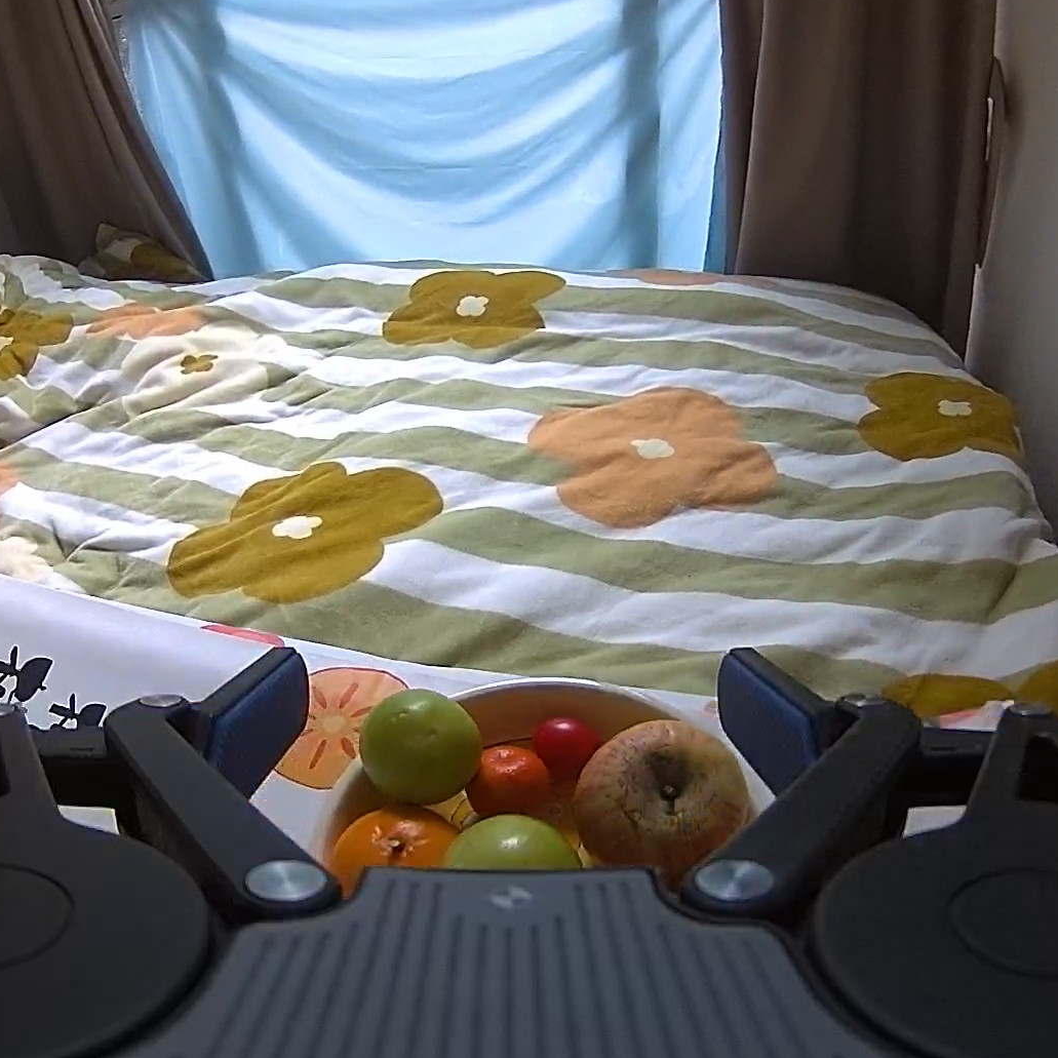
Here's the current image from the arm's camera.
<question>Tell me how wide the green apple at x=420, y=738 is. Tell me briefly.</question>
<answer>Close to 52 mm.</answer>
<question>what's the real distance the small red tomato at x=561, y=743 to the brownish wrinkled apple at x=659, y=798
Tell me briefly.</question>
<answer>Somewhere around 70 mm.</answer>
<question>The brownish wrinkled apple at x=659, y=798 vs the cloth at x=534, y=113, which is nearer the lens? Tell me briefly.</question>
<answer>The brownish wrinkled apple, by the look of it.</answer>
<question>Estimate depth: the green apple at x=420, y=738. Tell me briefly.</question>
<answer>304 mm, roughly.</answer>
